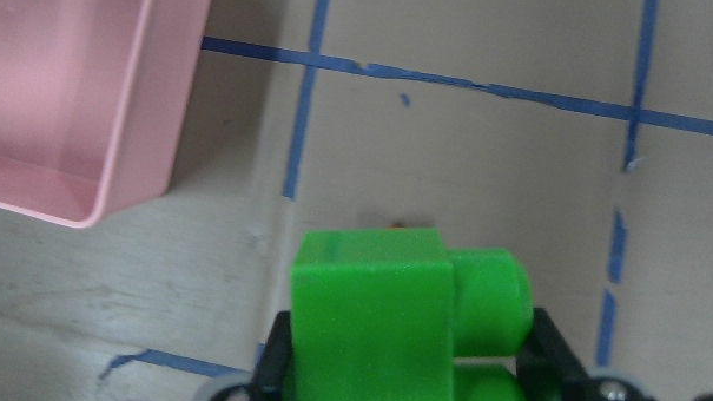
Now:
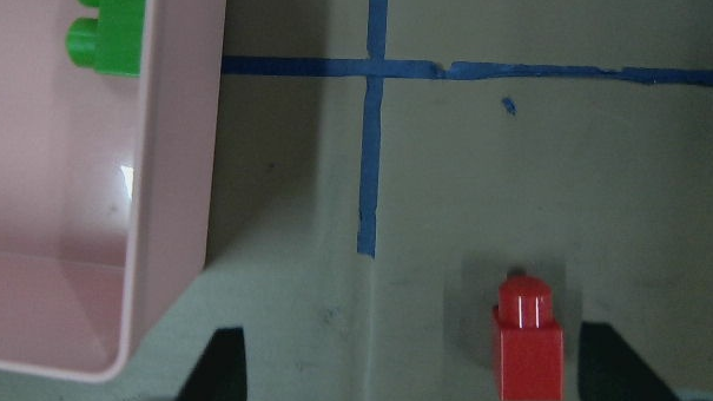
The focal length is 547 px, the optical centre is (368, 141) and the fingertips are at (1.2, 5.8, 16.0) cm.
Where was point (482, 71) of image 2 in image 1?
[388, 72]
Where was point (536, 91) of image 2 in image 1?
[426, 92]
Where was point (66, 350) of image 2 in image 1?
[57, 210]
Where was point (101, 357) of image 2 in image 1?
[81, 218]
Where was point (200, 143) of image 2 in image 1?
[175, 93]
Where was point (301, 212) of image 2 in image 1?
[244, 160]
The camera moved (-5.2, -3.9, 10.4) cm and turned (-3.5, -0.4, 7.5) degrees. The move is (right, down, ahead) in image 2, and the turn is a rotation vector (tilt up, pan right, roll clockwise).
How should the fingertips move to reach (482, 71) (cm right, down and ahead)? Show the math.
In image 1: (388, 72)
Lens distortion: small
Without the rotation = (388, 72) rotated by (3.5, 0.4, -7.5) degrees = (381, 36)
Disparity in x = 381 - 482 = -101 px
Pixels from centre = 381 - 368 = 13 px
Depth = (focal length * move right - pixels from centre * move ahead) / disparity = (547 * (-5.2) - 13 * 10.4) / (-101) = (-2844.4 - 135.2) / (-101) = -2979.6 / (-101) = 29.5 cm
Right of the camera = (x - centre x) * depth / focal length = (482 - 368) * 29.5 / 547 = 6.1 cm
Down from the camera = (y - centre y) * depth / focal length = (71 - 141) * 29.5 / 547 = -3.8 cm
From the fingertips = (right, down, depth) - fingertips = (6.1, -3.8, 29.5) - (1.2, 5.8, 16.0) = (4.9, -9.6, 13.5) cm
Between the fingers? no
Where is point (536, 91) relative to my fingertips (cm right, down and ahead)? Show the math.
In image 1: (426, 92)
Lens distortion: small
Without the rotation = (426, 92) rotated by (3.5, 0.4, -7.5) degrees = (421, 51)
Disparity in x = 421 - 536 = -115 px
Pixels from centre = 421 - 368 = 53 px
Depth = (focal length * move right - pixels from centre * move ahead) / disparity = (547 * (-5.2) - 53 * 10.4) / (-115) = (-2844.4 - 551.2) / (-115) = -3395.6 / (-115) = 29.5 cm
Right of the camera = (x - centre x) * depth / focal length = (536 - 368) * 29.5 / 547 = 9.1 cm
Down from the camera = (y - centre y) * depth / focal length = (91 - 141) * 29.5 / 547 = -2.7 cm
From the fingertips = (right, down, depth) - fingertips = (9.1, -2.7, 29.5) - (1.2, 5.8, 16.0) = (7.9, -8.5, 13.5) cm
Between the fingers? no
